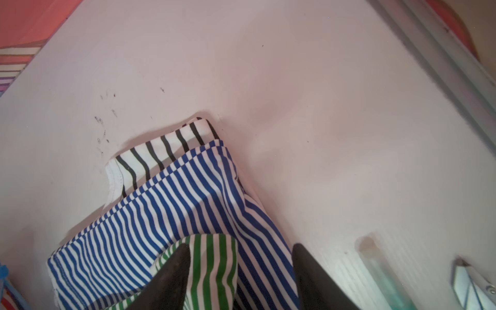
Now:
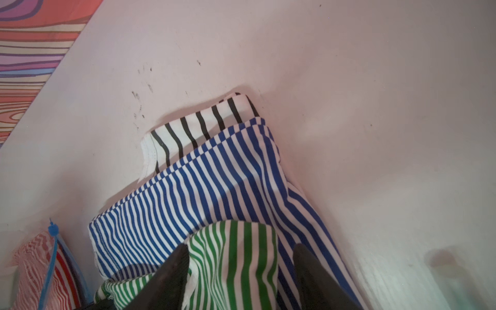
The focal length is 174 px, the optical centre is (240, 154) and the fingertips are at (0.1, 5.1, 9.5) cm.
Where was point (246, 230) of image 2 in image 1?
[208, 241]
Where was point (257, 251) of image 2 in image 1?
[218, 259]
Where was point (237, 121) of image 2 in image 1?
[199, 143]
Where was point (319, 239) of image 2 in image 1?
[273, 241]
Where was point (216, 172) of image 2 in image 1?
[181, 192]
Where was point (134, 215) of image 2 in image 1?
[100, 243]
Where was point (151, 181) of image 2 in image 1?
[117, 206]
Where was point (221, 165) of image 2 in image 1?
[185, 184]
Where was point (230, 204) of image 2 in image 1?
[196, 219]
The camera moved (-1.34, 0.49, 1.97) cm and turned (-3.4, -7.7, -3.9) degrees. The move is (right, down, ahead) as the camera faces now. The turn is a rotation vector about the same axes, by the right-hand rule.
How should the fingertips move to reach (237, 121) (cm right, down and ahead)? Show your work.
Match in image 1: (199, 143)
Lens distortion: small
Corrected for the turn = (199, 143) rotated by (3.4, 7.7, 3.9) degrees = (224, 131)
Shift in x = 224 - 237 = -13 px
Pixels from centre = 224 - 240 = -16 px
Depth = (focal length * move right - pixels from centre * move ahead) / shift = (174 * (-1.34) - (-16) * 1.97) / (-13) = (-233.16 - (-31.52)) / (-13) = -201.64 / (-13) = 15.5 cm
Right of the camera = (x - centre x) * depth / focal length = (237 - 240) * 15.5 / 174 = -0.3 cm
Down from the camera = (y - centre y) * depth / focal length = (121 - 154) * 15.5 / 174 = -2.9 cm
Offset = (right, down, depth) - fingertips = (-0.3, -2.9, 15.5) - (0.1, 5.1, 9.5) = (-0.4, -8.0, 6.0) cm
Would closing now pinch that exact spot? no
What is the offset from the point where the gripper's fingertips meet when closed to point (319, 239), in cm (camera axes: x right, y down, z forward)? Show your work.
Match in image 1: (273, 241)
Lens distortion: small
Corrected for the turn = (273, 241) rotated by (3.4, 7.7, 3.9) degrees = (291, 234)
Shift in x = 291 - 319 = -28 px
Pixels from centre = 291 - 240 = 51 px
Depth = (focal length * move right - pixels from centre * move ahead) / shift = (174 * (-1.34) - 51 * 1.97) / (-28) = (-233.16 - 100.47) / (-28) = -333.63 / (-28) = 11.9 cm
Right of the camera ≈ 5.5 cm
Down from the camera ≈ 5.4 cm
Offset = (right, down, depth) - fingertips = (5.5, 5.4, 11.9) - (0.1, 5.1, 9.5) = (5.4, 0.3, 2.4) cm
Would closing now pinch that exact spot? no
